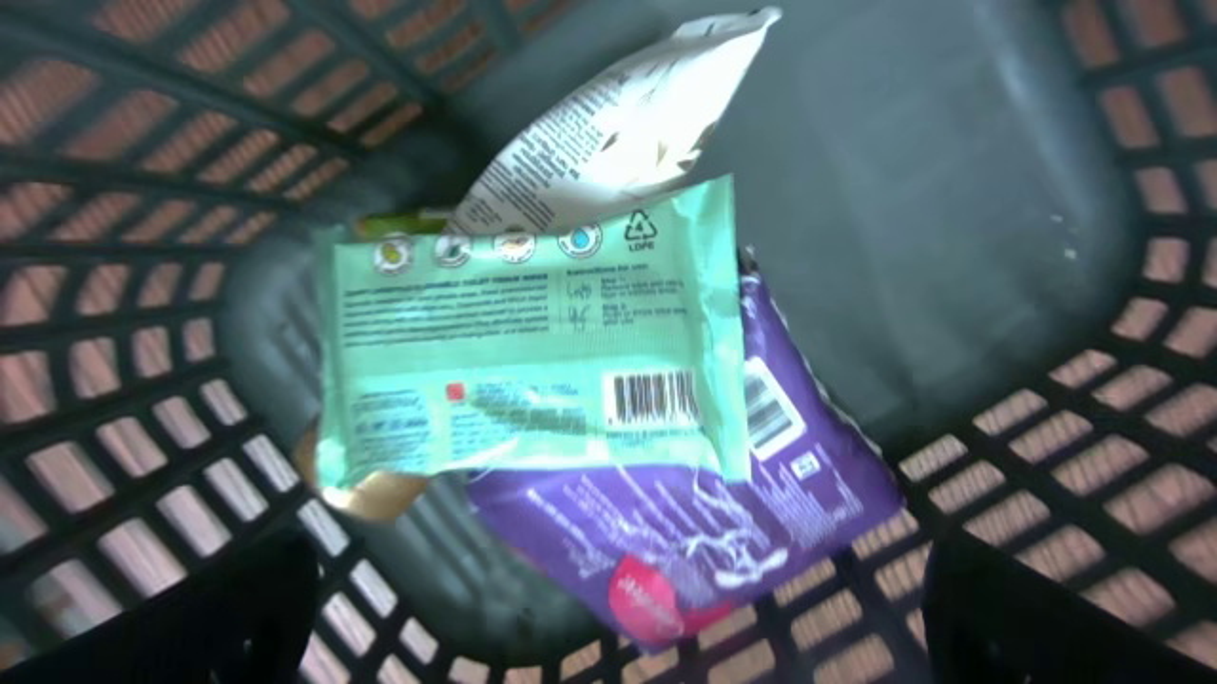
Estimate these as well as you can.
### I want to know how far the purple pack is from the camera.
~22.0 cm.

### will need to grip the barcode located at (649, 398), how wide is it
~1.5 cm.

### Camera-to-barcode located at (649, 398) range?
~17.6 cm.

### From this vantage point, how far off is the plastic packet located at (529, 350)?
~17.8 cm.

